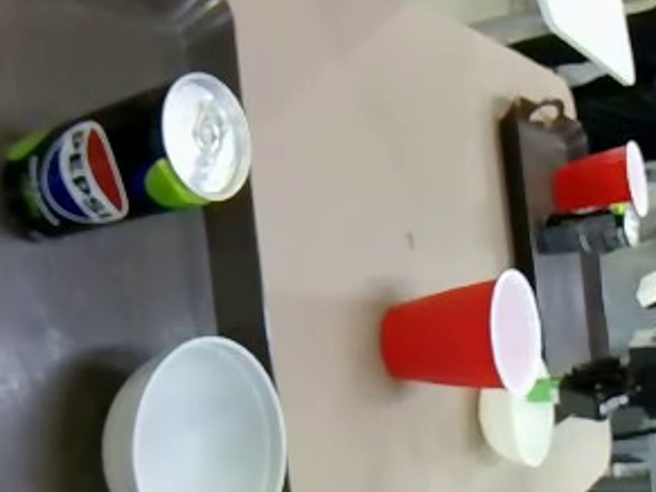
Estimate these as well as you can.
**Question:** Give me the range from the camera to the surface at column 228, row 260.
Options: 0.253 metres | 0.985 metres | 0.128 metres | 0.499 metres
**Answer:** 0.499 metres

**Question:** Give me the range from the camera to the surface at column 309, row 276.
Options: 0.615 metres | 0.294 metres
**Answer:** 0.615 metres

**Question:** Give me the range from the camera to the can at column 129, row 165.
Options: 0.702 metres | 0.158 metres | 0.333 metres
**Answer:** 0.333 metres

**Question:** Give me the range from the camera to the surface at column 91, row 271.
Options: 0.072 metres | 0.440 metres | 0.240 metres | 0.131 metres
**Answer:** 0.440 metres

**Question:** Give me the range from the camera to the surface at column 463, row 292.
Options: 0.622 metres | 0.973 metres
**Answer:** 0.622 metres

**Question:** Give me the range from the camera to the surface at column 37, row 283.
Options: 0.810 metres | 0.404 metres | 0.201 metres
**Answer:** 0.404 metres

